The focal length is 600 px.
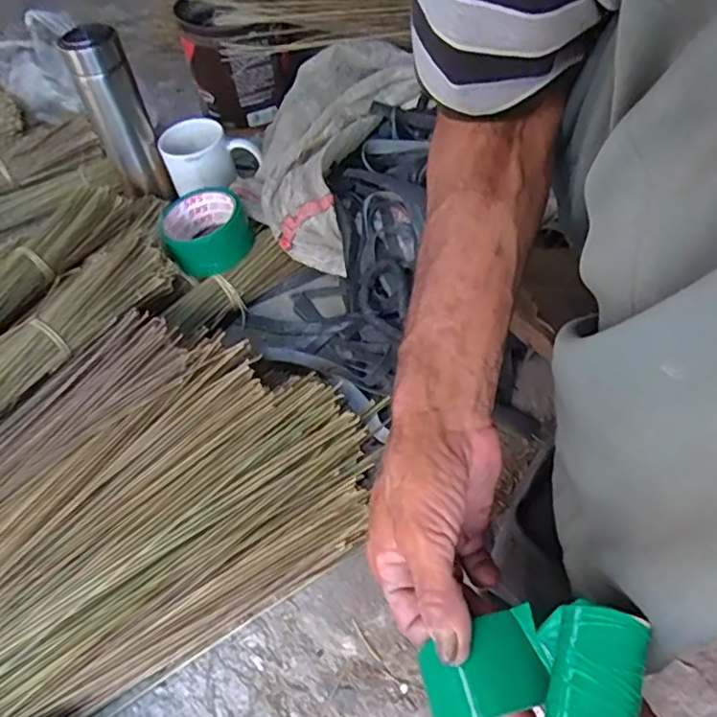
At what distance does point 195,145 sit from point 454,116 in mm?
506

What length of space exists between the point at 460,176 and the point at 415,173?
323 mm

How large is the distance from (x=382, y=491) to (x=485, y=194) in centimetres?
18.5

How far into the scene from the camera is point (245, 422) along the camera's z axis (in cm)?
51.7

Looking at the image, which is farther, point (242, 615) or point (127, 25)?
point (127, 25)

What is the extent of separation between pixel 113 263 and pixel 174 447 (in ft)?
0.673

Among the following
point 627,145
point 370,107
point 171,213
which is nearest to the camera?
point 627,145

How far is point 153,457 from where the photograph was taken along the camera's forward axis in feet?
1.620

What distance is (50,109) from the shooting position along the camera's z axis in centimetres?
90.9

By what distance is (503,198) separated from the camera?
0.360 m

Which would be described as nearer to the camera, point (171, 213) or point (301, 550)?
point (301, 550)

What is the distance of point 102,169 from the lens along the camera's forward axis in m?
0.825

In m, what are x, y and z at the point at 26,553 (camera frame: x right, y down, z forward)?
(-0.251, 0.147, 0.452)

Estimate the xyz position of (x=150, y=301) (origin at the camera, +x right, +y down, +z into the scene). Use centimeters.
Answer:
(-21.2, -5.8, 61.1)

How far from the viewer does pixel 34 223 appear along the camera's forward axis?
84.2cm

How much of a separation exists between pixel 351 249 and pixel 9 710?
488 millimetres

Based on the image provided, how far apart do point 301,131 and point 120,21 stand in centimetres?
75.1

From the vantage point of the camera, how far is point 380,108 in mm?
779

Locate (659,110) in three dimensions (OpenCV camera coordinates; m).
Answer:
(0.074, -0.061, 0.148)

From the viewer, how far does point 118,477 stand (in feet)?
1.584

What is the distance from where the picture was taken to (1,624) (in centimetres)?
43.5

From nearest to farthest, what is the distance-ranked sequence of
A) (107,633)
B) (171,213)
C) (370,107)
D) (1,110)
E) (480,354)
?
(480,354), (107,633), (171,213), (370,107), (1,110)

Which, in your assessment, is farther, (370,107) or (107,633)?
(370,107)
